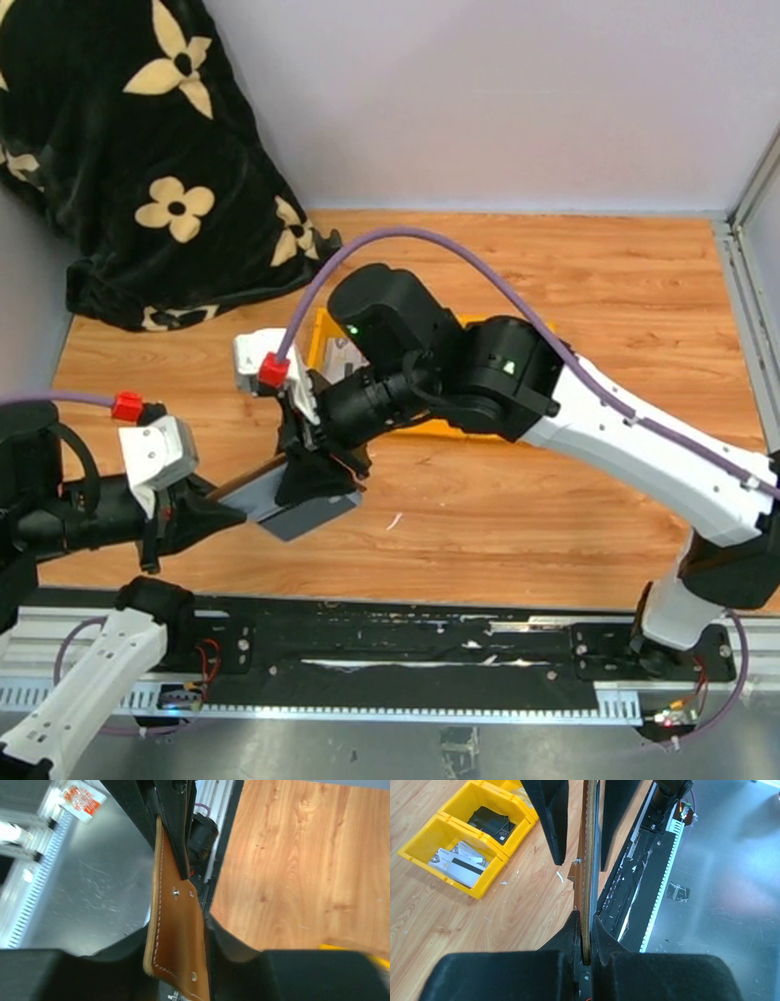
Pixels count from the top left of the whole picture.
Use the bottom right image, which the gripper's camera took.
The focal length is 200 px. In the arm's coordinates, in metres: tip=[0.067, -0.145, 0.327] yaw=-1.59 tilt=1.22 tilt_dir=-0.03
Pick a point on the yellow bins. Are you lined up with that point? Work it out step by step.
Yellow bins: pixel (482, 890)
Where the gripper would land if lowered vertically: (587, 917)
Offset right in the picture: about -0.227 m
Offset up in the picture: about 0.115 m
Picture right, in the arm's axes = (cos(yaw), sin(yaw)) = (cos(-1.59), sin(-1.59)) = (-0.019, -1.000)
Picture up, in the arm's axes = (-sin(yaw), cos(yaw)) = (1.000, -0.019)
Move = offset right * picture right + offset up * picture up = -0.227 * (-0.019, -1.000) + 0.115 * (1.000, -0.019) = (0.119, 0.225) m
Goal = tip + move = (0.067, -0.145) + (0.119, 0.225) = (0.186, 0.080) m
Distance to move = sqrt(0.119^2 + 0.225^2) = 0.255 m
Lined up (within 0.02 m)? 0.255 >= 0.02, so no
